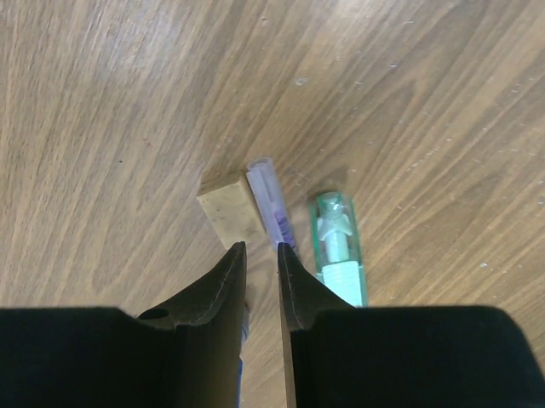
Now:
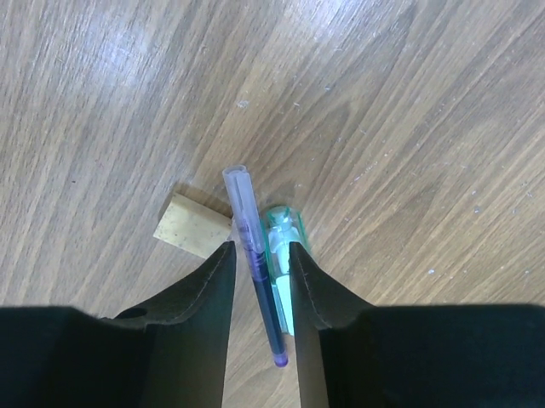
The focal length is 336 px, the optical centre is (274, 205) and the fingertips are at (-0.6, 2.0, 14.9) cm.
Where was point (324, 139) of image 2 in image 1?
[383, 121]
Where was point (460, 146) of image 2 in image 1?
[531, 131]
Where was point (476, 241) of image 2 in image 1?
[536, 235]
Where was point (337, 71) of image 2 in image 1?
[406, 47]
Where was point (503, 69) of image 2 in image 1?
out of view
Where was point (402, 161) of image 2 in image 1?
[466, 146]
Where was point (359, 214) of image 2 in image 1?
[414, 202]
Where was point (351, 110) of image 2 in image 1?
[416, 89]
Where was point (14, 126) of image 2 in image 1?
[64, 102]
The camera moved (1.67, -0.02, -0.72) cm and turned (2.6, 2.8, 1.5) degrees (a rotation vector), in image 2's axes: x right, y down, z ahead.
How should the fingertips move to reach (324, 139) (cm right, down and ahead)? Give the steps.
Same point in image 1: (383, 121)
Lens distortion: small
Corrected for the turn = (383, 121) rotated by (-2.6, -2.8, -1.5) degrees = (362, 136)
Parallax in x = 362 - 324 = 38 px
Pixels from centre = 362 - 274 = 88 px
Depth = (focal length * move right - pixels from centre * move ahead) / parallax = (336 * 1.67 - 88 * (-0.72)) / 38 = (561.12 - (-63.36)) / 38 = 624.48 / 38 = 16.4 cm
Right of the camera = (x - centre x) * depth / focal length = (324 - 274) * 16.4 / 336 = 2.4 cm
Down from the camera = (y - centre y) * depth / focal length = (139 - 205) * 16.4 / 336 = -3.2 cm
Offset = (right, down, depth) - fingertips = (2.4, -3.2, 16.4) - (-0.6, 2.0, 14.9) = (3.0, -5.2, 1.5) cm
Between the fingers? no
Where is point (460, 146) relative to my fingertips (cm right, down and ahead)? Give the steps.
Same point in image 1: (531, 131)
Lens distortion: small
Corrected for the turn = (531, 131) rotated by (-2.6, -2.8, -1.5) degrees = (502, 143)
Parallax in x = 502 - 460 = 42 px
Pixels from centre = 502 - 274 = 228 px
Depth = (focal length * move right - pixels from centre * move ahead) / parallax = (336 * 1.67 - 228 * (-0.72)) / 42 = (561.12 - (-164.16)) / 42 = 725.28 / 42 = 17.3 cm
Right of the camera = (x - centre x) * depth / focal length = (460 - 274) * 17.3 / 336 = 9.6 cm
Down from the camera = (y - centre y) * depth / focal length = (146 - 205) * 17.3 / 336 = -3.0 cm
Offset = (right, down, depth) - fingertips = (9.6, -3.0, 17.3) - (-0.6, 2.0, 14.9) = (10.2, -5.0, 2.4) cm
Between the fingers? no
